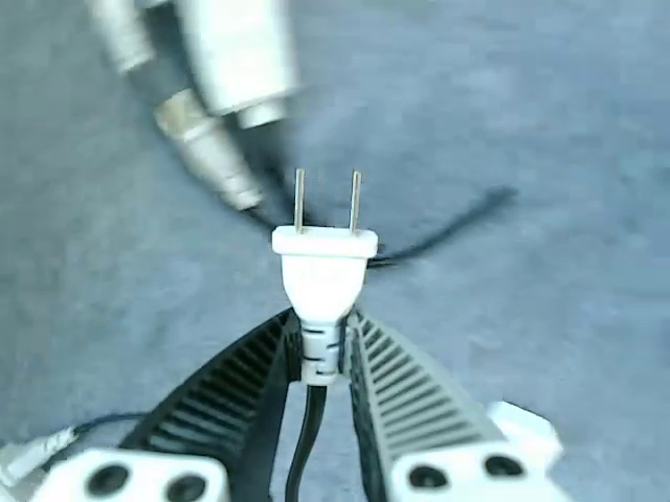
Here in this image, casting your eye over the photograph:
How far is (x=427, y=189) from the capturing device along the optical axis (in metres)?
0.198

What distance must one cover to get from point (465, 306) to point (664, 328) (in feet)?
0.287

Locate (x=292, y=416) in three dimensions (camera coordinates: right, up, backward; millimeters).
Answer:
(-21, -85, -243)

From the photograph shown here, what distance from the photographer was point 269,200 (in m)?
0.205

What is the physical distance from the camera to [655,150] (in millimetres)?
184

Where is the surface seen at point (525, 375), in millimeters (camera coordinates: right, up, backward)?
(90, -59, -224)

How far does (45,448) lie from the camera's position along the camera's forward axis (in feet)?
0.812

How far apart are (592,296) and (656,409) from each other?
0.233 ft

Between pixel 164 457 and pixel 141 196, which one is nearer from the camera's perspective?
pixel 164 457

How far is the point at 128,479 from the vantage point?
73 millimetres

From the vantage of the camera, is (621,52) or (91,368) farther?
(91,368)

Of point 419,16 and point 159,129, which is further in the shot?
point 159,129

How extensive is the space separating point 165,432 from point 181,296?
0.490 feet

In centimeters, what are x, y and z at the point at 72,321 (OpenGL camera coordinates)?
(-13.0, -3.5, -23.6)

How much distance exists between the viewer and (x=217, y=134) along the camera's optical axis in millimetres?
196

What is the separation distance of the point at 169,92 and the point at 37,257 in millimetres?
105

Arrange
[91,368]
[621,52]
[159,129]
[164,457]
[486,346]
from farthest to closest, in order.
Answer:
[91,368] > [486,346] > [159,129] > [621,52] > [164,457]

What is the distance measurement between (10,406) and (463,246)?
0.835 feet

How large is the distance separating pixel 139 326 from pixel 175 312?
21mm

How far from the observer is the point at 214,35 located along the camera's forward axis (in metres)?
0.166

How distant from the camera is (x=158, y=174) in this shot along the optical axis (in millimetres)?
206

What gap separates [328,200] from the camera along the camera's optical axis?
203 mm

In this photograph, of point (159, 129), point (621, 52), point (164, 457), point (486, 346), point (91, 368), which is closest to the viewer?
point (164, 457)
